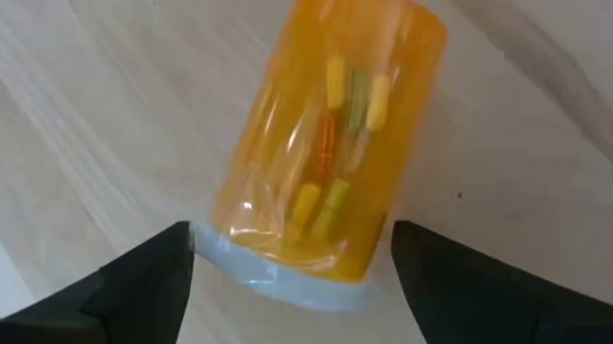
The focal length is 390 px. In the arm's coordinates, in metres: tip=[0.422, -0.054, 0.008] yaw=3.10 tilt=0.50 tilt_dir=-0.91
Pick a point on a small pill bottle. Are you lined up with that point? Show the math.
Small pill bottle: pixel (289, 235)
Spot straight below the gripper: (295, 240)
Gap right in the picture ≈ 0.006 m
Gap up in the picture ≈ 0.004 m
Picture right, in the arm's axes = (cos(yaw), sin(yaw)) = (cos(3.10), sin(3.10)) = (-0.999, 0.042)
Picture up, in the arm's axes = (-sin(yaw), cos(yaw)) = (-0.042, -0.999)
Move = gap right × picture right + gap up × picture up = 0.006 × (-0.999, 0.042) + 0.004 × (-0.042, -0.999) = (-0.006, -0.004) m
New position = tip + move = (0.422, -0.054) + (-0.006, -0.004) = (0.416, -0.058) m
Length of the move = √((-0.006)² + (-0.004)²) = 0.007 m
Lined up (within 0.02 m)? 0.007 < 0.02, so yes
